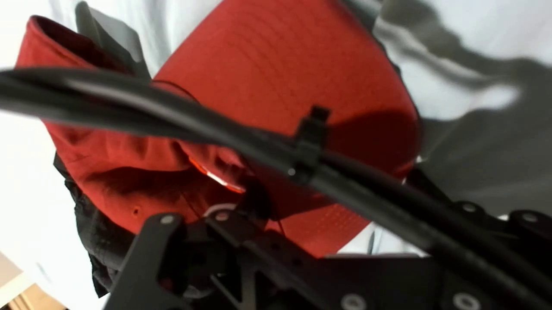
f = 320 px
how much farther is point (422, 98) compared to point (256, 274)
About 4.1 centimetres.
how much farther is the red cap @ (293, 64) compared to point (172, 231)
About 2.0 centimetres.
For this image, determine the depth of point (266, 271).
About 8.5 centimetres.
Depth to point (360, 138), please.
About 13.3 centimetres.
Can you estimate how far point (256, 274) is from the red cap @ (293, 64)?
About 7.9 centimetres.
